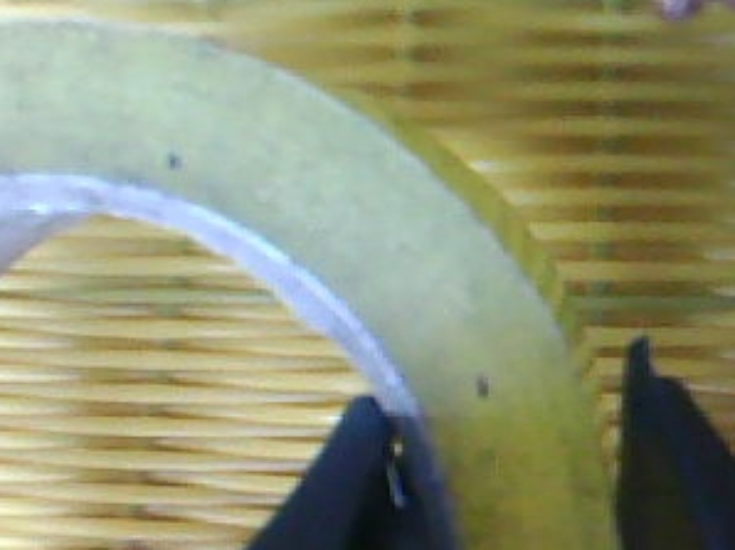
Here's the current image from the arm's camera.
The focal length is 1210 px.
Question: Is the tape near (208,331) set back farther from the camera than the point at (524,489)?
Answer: Yes.

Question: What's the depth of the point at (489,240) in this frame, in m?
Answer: ~0.102 m.

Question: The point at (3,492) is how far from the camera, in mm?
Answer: ~213 mm.

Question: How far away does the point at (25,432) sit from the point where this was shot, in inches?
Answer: ~8.3 in.

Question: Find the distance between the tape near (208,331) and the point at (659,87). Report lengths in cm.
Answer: ~8.3 cm.

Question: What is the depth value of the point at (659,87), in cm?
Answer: ~18.6 cm.

